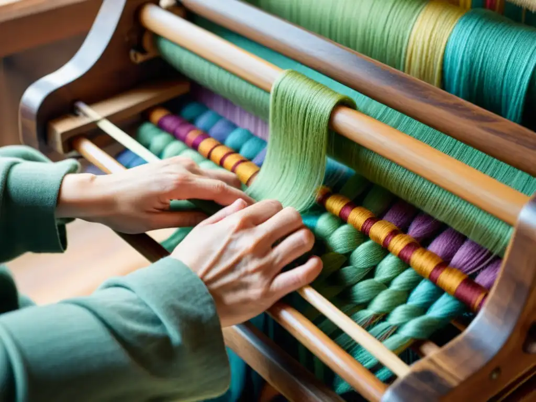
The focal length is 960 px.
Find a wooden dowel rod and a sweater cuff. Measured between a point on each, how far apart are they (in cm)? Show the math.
Wooden dowel rod: pixel (349, 119), depth ≈ 102.3 cm
Sweater cuff: pixel (38, 203), depth ≈ 109.4 cm
Gap across the image ≈ 35.9 cm
Depth gap = 109.4 - 102.3 = 7.1 cm
Total distance = √(gap across the image² + depth gap²) = √(35.9² + 7.1²) = 36.6 cm
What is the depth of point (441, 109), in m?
0.984
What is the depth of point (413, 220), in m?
1.080
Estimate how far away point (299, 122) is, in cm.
107.0
